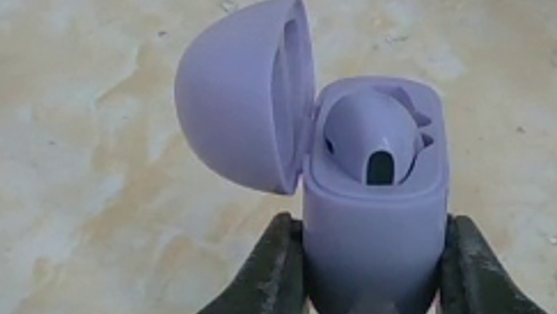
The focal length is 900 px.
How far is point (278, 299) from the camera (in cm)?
10.8
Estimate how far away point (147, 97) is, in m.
0.282
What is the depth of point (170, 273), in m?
0.251
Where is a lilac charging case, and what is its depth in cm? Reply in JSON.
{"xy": [257, 124], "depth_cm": 11.6}
